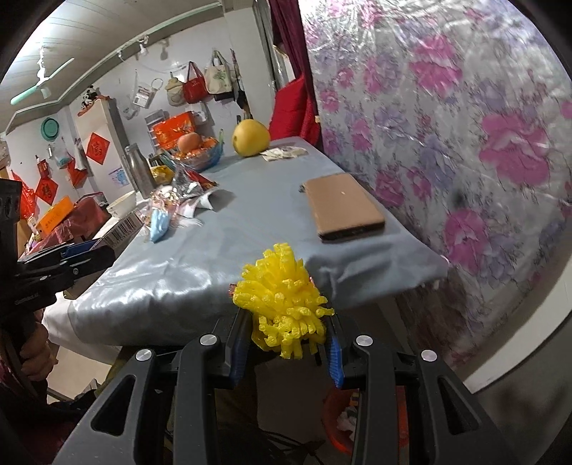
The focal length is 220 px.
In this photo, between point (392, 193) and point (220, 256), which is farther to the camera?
point (392, 193)

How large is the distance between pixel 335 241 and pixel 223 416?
0.898 ft

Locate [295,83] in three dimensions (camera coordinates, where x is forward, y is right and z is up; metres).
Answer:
(0.908, 0.039, 0.811)

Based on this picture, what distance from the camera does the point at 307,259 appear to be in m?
0.24

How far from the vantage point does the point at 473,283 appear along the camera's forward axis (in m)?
0.24

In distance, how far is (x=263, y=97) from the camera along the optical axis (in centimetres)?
205.3

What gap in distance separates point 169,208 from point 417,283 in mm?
457

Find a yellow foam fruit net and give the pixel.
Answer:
(282, 304)

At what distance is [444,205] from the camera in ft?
0.99

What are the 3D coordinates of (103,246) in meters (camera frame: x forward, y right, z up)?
(0.132, -0.149, -0.002)

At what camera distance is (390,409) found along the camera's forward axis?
42 mm

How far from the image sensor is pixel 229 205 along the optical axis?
0.41m

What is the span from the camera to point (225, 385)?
0.06 meters

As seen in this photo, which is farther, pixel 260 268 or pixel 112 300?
pixel 112 300

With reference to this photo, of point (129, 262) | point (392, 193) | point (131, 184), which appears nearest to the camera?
point (129, 262)

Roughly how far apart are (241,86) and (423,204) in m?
2.44

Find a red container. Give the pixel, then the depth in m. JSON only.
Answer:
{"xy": [333, 417], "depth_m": 0.352}

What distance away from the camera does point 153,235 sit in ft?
1.18

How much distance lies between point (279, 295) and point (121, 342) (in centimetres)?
36.0
